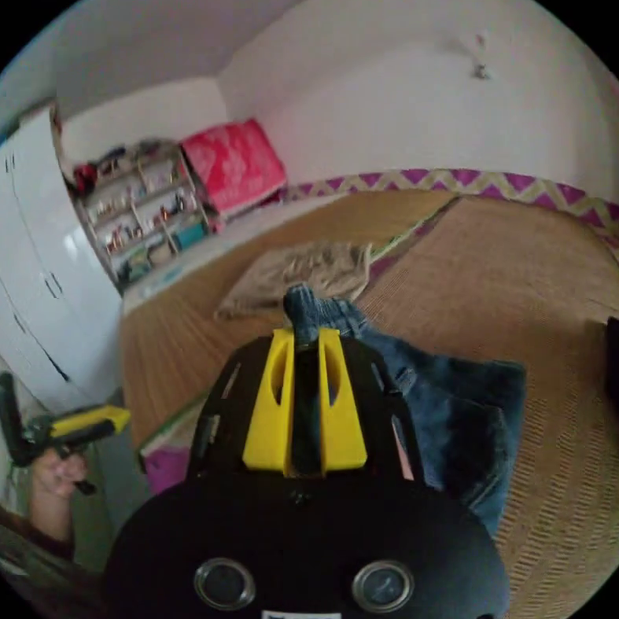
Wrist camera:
distance from camera to pixel (448, 173) (metres) = 1.30
measured depth of pixel (254, 141) (metres) = 2.08
extra camera distance pixel (283, 195) compared to pixel (358, 144) (metres) = 0.89
